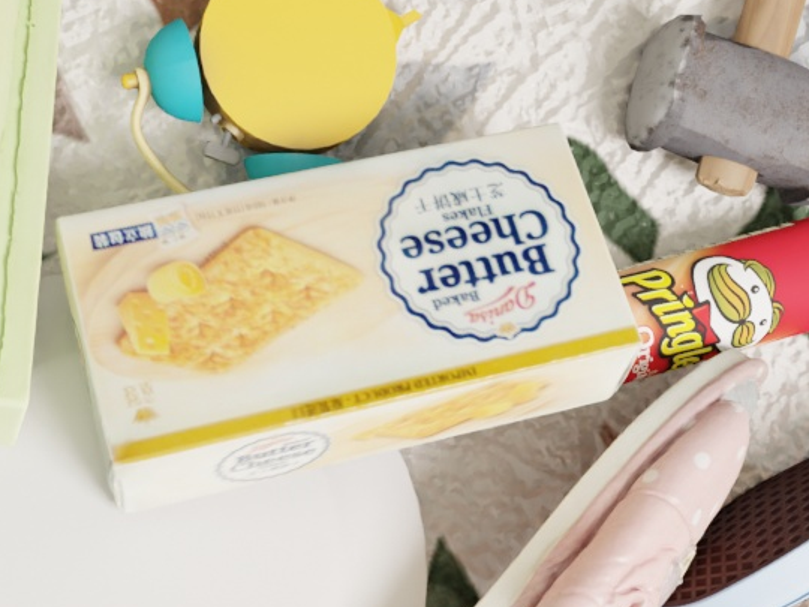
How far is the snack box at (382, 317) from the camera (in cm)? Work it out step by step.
Edge pixels: (86, 369), (612, 254)
True span ~ 21.2 cm
Span in the image = sqrt((612 - 86)**2 + (369 - 254)**2) = 538 px
Focal length ~ 1370 px
Depth = focal length * true span / span in the image = 1370 * 21.2 / 538 = 54.0 cm
